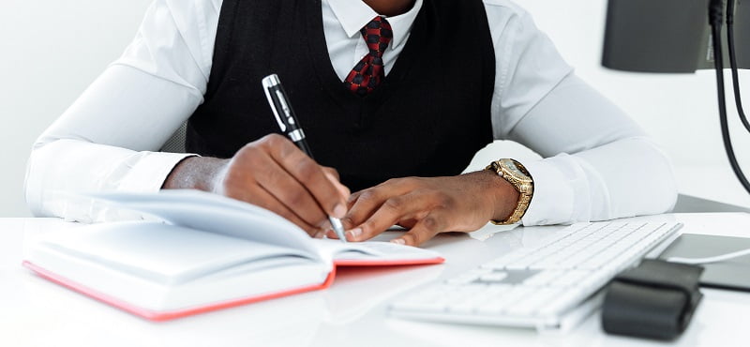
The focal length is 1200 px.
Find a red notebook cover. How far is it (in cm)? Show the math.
Location: (229, 302)
Opposite edges: (22, 264), (442, 261)
Span in pixels = sqrt((442 - 22)^2 + (264 - 261)^2) = 420 px
True span ≈ 25.7 cm
Distance from the camera = focal length * true span / span in pixels = 1200 * 25.7 / 420 = 73.4 cm
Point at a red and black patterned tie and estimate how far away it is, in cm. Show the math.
Location: (372, 59)
Opposite edges: (358, 95), (383, 18)
Span in pixels = sqrt((383 - 358)^2 + (95 - 18)^2) = 81 px
True span ≈ 8.6 cm
Distance from the camera = focal length * true span / span in pixels = 1200 * 8.6 / 81 = 127.4 cm
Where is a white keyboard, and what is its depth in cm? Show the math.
Location: (539, 279)
Opposite edges: (396, 315), (680, 225)
Span in pixels = sqrt((680 - 396)^2 + (315 - 225)^2) = 298 px
True span ≈ 18.4 cm
Distance from the camera = focal length * true span / span in pixels = 1200 * 18.4 / 298 = 74.1 cm
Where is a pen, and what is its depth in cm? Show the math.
Location: (292, 128)
Opposite edges: (266, 76), (345, 241)
Span in pixels = sqrt((345 - 266)^2 + (241 - 76)^2) = 183 px
True span ≈ 14.5 cm
Distance from the camera = focal length * true span / span in pixels = 1200 * 14.5 / 183 = 95.1 cm
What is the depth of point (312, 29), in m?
1.272
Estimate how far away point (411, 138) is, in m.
1.336
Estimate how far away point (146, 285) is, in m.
0.719
